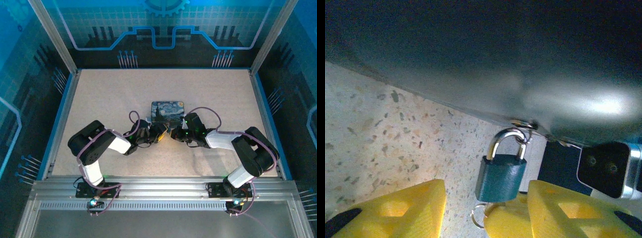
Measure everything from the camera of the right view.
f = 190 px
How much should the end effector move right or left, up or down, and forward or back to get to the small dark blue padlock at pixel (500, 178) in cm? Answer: 0.7 right, 0.2 up, 0.5 forward
